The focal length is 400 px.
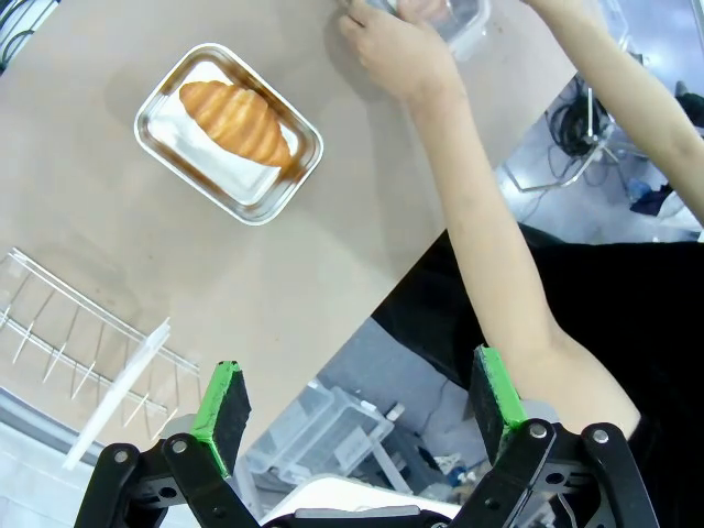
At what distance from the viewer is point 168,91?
1.229ft

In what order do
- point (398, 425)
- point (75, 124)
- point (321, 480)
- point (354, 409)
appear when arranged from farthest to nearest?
point (398, 425), point (354, 409), point (321, 480), point (75, 124)

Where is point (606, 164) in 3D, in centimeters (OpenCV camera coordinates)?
(158.5, -67.2, 208.8)

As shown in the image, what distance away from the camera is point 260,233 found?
19.01 inches

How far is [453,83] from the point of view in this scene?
355 mm

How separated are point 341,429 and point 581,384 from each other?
168.4 centimetres

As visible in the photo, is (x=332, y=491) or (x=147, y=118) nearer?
(x=147, y=118)

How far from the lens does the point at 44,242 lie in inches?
14.42

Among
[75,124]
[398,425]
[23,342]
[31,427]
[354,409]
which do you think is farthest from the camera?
[398,425]

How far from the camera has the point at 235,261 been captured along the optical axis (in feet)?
1.581

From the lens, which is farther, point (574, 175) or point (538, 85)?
point (574, 175)

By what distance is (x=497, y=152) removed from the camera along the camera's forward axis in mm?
591

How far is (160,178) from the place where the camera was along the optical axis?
40.6cm

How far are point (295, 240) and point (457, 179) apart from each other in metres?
0.228

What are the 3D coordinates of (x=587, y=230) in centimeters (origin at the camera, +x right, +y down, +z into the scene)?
(148.7, -26.4, 222.4)

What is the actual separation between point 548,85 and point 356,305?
1.647 ft

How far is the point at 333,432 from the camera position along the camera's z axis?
1864 mm

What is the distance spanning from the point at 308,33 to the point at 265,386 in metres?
0.482

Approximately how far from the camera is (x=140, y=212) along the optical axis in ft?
1.344

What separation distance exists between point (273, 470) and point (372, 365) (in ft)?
2.333

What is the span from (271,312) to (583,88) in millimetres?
2073

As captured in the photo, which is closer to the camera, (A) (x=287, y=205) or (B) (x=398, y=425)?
(A) (x=287, y=205)

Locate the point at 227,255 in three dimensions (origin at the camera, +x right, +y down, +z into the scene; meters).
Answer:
(-0.153, -0.020, 0.475)
